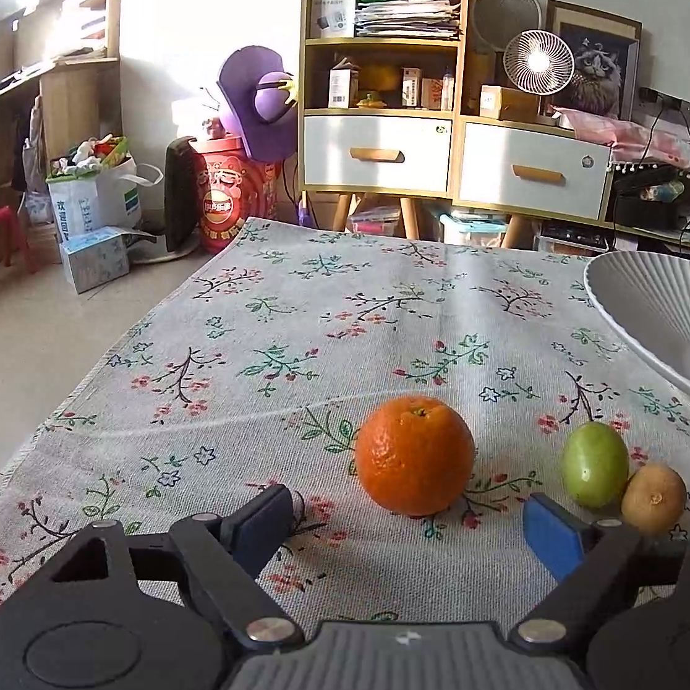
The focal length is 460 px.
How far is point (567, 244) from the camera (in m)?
1.084
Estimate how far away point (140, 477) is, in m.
0.156
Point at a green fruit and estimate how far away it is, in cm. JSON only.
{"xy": [594, 457], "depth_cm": 15.5}
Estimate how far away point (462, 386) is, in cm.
21.5
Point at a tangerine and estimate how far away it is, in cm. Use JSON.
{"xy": [415, 448], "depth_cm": 14.1}
